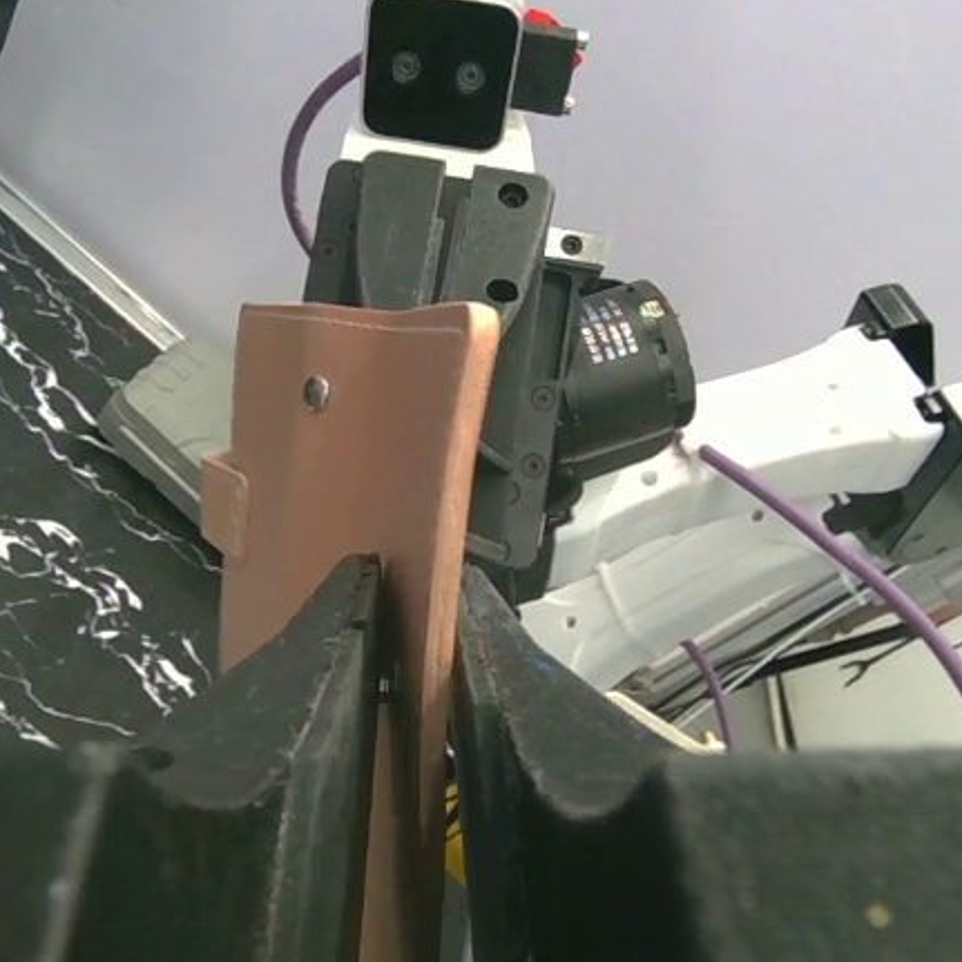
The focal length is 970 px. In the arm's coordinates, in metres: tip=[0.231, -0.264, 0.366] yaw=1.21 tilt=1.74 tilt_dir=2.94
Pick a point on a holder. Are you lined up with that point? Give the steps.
Holder: pixel (356, 456)
Where the gripper would land if it went straight down: left of the picture
Error right in the picture ≈ -0.019 m, after correcting for the viewing angle (in raw pixels, the point is right of the landing spot)
Error up in the picture ≈ 0.007 m
Picture right, in the arm's axes = (cos(yaw), sin(yaw)) = (cos(1.21), sin(1.21)) = (0.353, 0.936)
Picture up, in the arm's axes = (-sin(yaw), cos(yaw)) = (-0.936, 0.353)
Move = error right · picture right + error up · picture up = -0.019 · (0.353, 0.936) + 0.007 · (-0.936, 0.353) = (-0.013, -0.015) m
Goal = tip + move = (0.231, -0.264) + (-0.013, -0.015) = (0.218, -0.279) m
Length of the move = √((-0.013)² + (-0.015)²) = 0.01985 m
Lined up (within 0.02 m)? 0.01985 < 0.02, so yes
